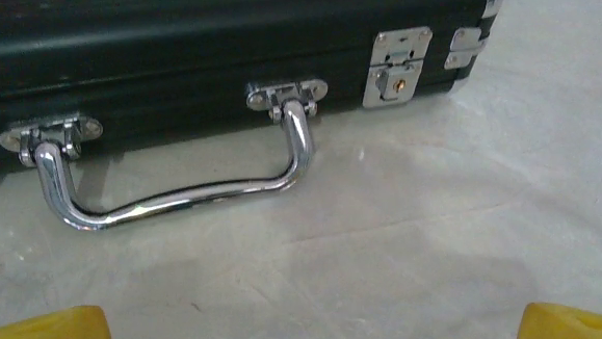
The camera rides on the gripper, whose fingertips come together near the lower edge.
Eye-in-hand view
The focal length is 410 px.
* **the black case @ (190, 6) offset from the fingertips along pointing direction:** 9.5 cm
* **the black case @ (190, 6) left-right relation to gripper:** Left
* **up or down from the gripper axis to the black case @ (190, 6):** Up
